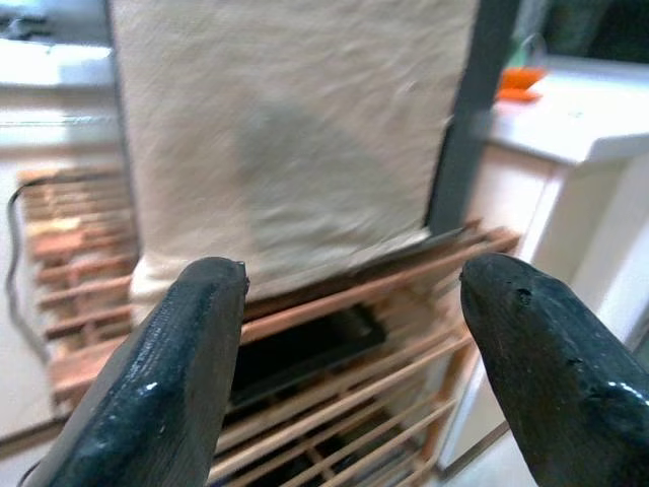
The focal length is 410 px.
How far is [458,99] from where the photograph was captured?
0.44m

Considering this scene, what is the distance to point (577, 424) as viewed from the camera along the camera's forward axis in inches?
2.42

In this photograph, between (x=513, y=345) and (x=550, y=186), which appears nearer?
(x=513, y=345)

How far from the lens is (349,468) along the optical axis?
67.9 centimetres

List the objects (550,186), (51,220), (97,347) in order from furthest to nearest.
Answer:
(550,186) > (51,220) > (97,347)

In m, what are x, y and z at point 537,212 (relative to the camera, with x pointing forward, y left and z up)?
(0.608, -0.322, 0.038)

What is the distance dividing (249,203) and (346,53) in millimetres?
145

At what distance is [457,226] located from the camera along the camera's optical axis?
560mm

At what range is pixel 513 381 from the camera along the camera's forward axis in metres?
0.08

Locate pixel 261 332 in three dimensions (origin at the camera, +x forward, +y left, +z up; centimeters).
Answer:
(38.1, 5.9, -8.8)

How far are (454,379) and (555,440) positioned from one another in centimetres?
77.8

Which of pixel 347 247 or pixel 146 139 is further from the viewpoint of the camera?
pixel 347 247

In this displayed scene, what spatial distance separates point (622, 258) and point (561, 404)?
1.11m

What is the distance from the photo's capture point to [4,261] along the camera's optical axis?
0.68 metres

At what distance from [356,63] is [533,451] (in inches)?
12.66

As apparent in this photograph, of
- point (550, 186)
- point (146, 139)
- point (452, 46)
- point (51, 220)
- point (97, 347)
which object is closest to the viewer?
point (146, 139)

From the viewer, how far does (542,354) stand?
6.8 cm

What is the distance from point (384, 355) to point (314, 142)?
1.414 ft

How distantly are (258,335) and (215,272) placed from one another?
1.014 ft

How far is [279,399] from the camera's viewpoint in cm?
54.5

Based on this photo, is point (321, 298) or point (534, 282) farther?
point (321, 298)

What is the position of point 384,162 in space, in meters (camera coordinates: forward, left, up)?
(0.408, -0.061, 0.075)

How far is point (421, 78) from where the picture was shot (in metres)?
0.39
